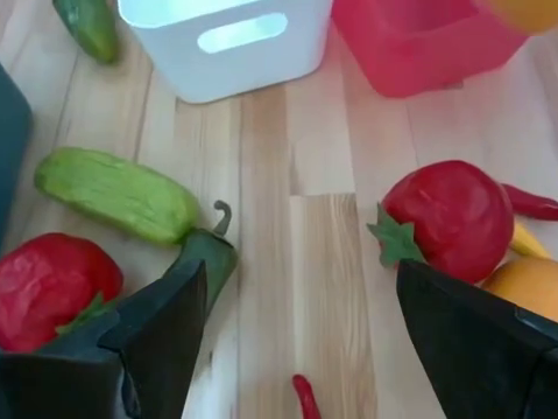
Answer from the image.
<question>A stop to keep the red fruit located at <50, 278> from being shoved away by the gripper should go on which side of the red fruit located at <50, 278>, right or left, in the camera's view?</question>
<answer>left</answer>
<question>If this photo were mirrored top-to-bottom, would the orange fruit located at <537, 283> appear on the left or right of the dark green pepper located at <206, 248>?</question>
<answer>right</answer>
<question>To carry something from the red fruit located at <50, 278> over to the dark green pepper located at <206, 248>, which direction in the camera image does the arm travel, right or left?</question>
<answer>right</answer>
<question>In standard image pixel coordinates, would the check x(the small red chili located at <304, 391>) > x(the cucumber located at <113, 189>) pass?</question>
<answer>yes</answer>
<question>Someone sees this photo reflected in a mirror. Which half, right or left, should they look at to find the cucumber?</question>
<answer>right</answer>
<question>Which way, right or left, should the orange fruit located at <537, 283> be pushed, as seen from the camera, to bring it to the middle of the picture?</question>
<answer>left</answer>
